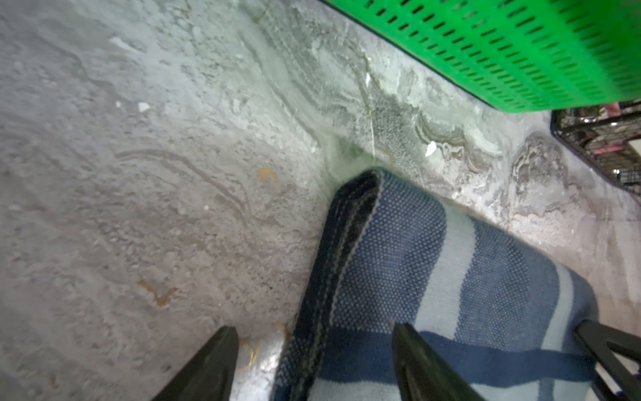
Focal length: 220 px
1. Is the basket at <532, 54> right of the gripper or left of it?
right
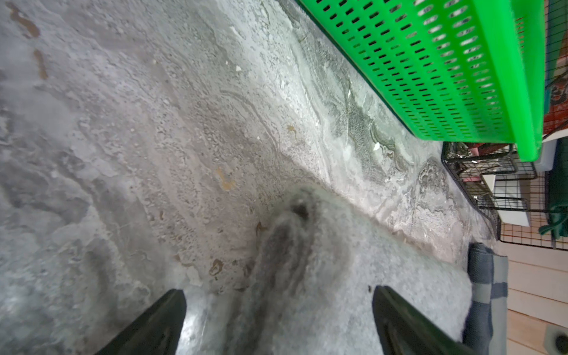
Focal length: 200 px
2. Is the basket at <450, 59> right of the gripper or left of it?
right
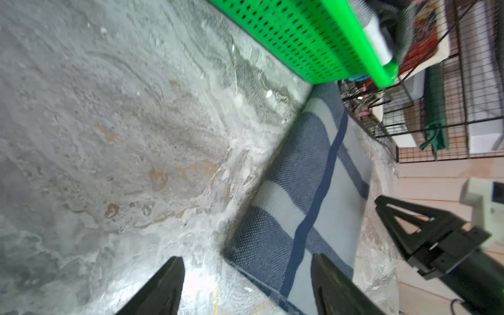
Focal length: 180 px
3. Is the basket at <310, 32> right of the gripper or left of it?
right
